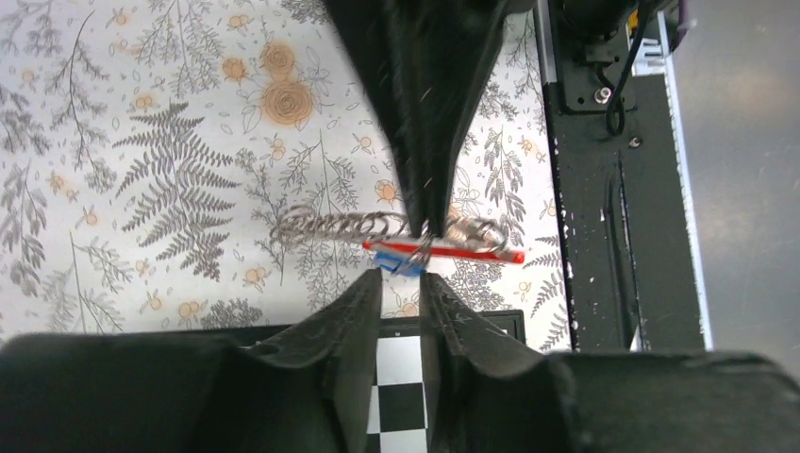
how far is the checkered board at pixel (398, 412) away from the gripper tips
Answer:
~206 mm.
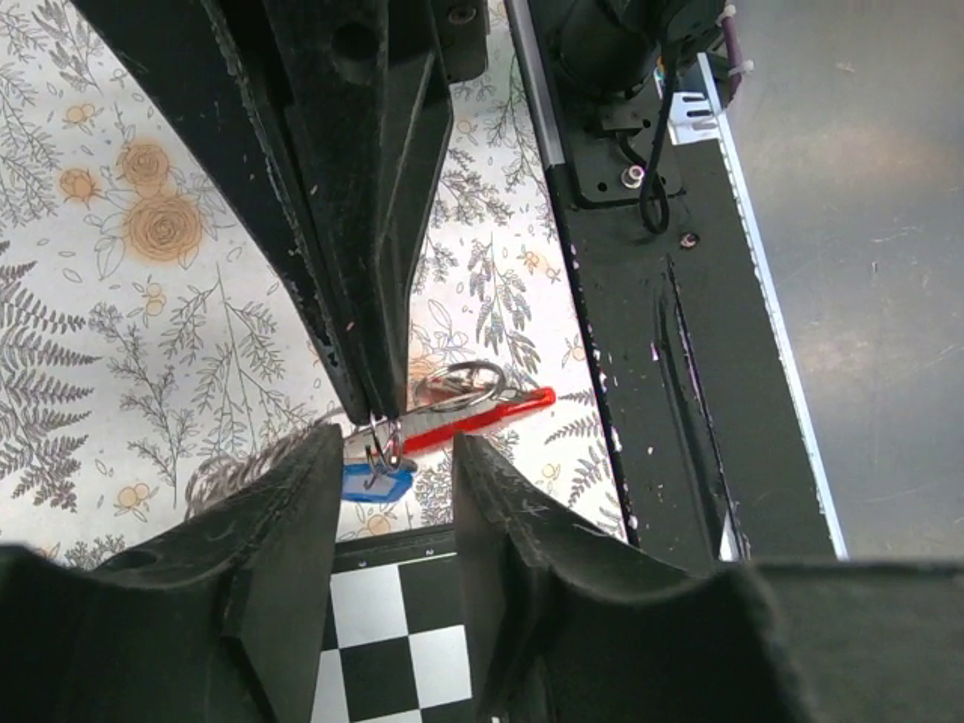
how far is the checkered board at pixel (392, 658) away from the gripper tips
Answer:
~216 mm.
